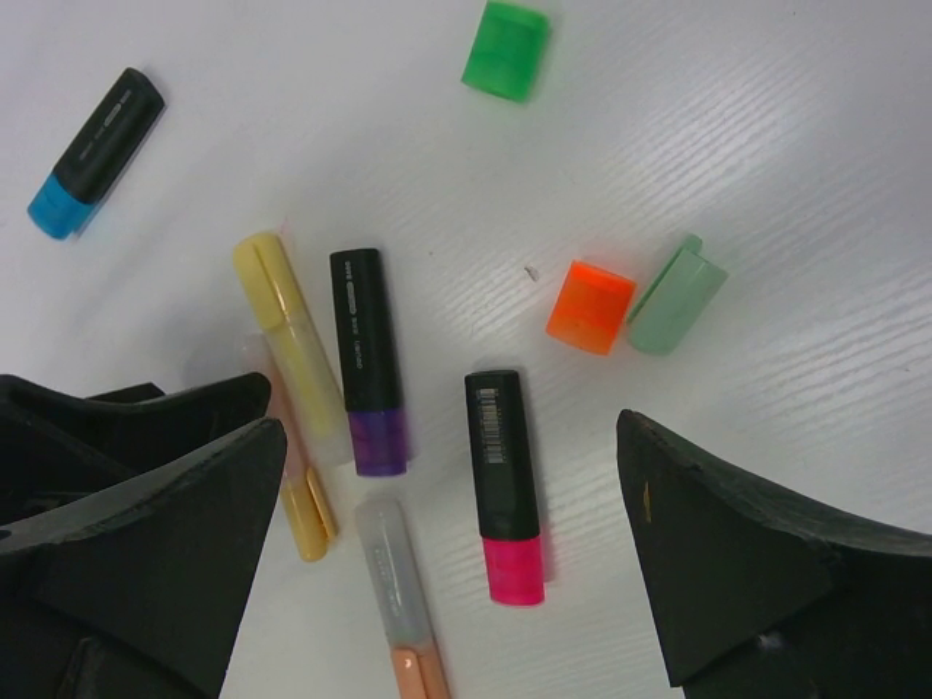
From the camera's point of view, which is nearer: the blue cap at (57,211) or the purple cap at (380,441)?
The purple cap

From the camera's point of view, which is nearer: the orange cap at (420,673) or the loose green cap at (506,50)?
The loose green cap

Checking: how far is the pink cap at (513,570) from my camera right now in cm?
About 24.9 cm

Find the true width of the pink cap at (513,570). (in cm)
About 2.5 cm

